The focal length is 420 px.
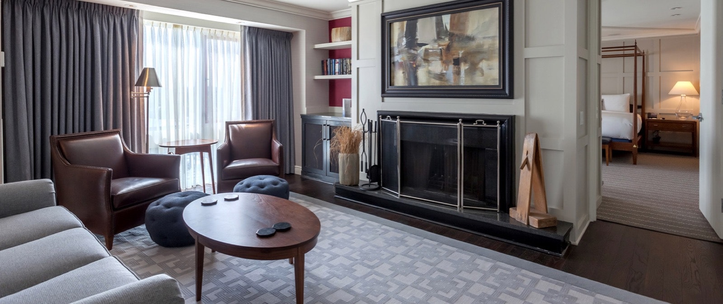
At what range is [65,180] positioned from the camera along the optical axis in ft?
10.6

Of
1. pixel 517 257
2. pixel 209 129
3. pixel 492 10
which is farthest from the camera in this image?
pixel 209 129

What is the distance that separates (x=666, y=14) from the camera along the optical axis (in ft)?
21.0

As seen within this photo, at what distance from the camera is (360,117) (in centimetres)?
464

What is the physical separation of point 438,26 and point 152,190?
9.21 ft

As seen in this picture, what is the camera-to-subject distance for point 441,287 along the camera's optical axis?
252cm

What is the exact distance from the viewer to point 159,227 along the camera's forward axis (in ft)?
9.97

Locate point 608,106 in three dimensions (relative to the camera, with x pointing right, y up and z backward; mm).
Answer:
(4799, 881, -8242)

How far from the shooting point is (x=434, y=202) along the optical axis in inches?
153

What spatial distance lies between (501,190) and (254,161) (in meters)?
2.59

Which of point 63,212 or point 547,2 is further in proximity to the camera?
point 547,2

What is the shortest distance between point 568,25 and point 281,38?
150 inches

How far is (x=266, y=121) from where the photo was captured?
5066 millimetres

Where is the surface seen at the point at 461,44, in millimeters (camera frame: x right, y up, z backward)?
(870, 937, -3711)

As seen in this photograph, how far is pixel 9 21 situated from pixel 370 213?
3.53 metres

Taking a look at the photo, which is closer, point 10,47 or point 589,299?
point 589,299

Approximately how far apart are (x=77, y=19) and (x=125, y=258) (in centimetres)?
245

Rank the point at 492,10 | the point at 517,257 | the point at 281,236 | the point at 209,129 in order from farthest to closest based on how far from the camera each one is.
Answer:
the point at 209,129, the point at 492,10, the point at 517,257, the point at 281,236

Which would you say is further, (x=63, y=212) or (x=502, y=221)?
(x=502, y=221)

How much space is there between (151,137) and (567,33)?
4.25m

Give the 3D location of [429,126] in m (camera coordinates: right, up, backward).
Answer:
(0.63, 0.23, -3.88)

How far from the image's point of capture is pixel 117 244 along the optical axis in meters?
3.22

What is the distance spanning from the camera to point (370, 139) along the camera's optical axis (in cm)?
447
